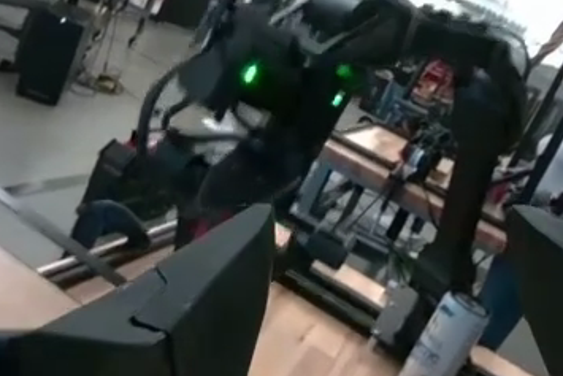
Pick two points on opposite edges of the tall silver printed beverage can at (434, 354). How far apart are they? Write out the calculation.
Real span ≈ 5.5 cm
Edge pixels: (416, 343), (458, 368)
Span in the image = √((458 − 416)² + (368 − 343)²) = 49 px
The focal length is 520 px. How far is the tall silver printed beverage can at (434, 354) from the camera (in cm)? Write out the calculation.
Distance from the camera = focal length × real span / span in the image = 520 × 5.5 / 49 = 58.4 cm
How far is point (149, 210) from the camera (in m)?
2.43
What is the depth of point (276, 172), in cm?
39.6
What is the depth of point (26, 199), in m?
2.23
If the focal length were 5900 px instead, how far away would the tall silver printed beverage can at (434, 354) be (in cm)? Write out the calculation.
Distance from the camera = focal length × real span / span in the image = 5900 × 5.5 / 49 = 662.2 cm
